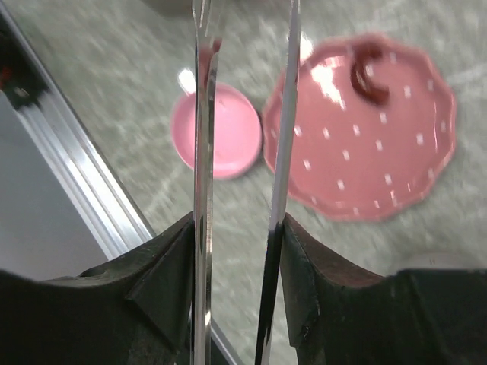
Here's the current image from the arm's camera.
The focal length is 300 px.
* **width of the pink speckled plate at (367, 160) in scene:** 159 millimeters
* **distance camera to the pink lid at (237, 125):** 366 millimeters
